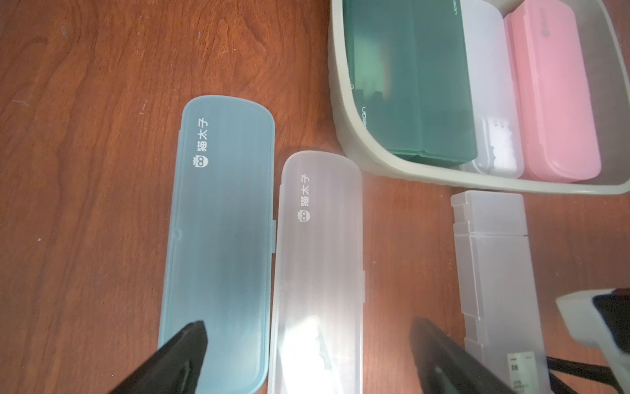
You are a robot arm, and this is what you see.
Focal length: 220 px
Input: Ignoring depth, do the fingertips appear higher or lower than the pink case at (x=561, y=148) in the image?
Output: Lower
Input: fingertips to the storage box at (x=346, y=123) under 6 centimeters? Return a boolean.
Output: False
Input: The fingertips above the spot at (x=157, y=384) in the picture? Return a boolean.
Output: True
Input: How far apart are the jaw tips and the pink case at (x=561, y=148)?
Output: 13.7 inches
